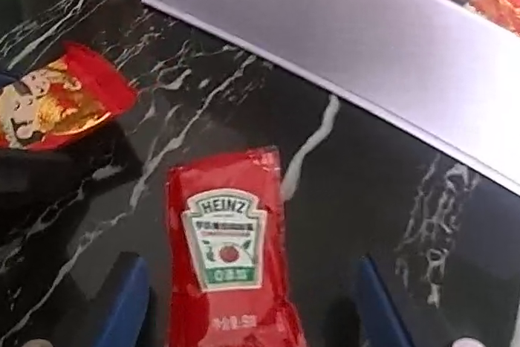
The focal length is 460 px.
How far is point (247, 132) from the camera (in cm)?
17.0
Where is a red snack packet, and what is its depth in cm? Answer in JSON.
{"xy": [75, 93], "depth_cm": 15.1}
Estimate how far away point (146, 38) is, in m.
0.202
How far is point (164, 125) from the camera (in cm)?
16.9
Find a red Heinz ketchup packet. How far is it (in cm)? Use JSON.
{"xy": [236, 322], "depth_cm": 11.5}
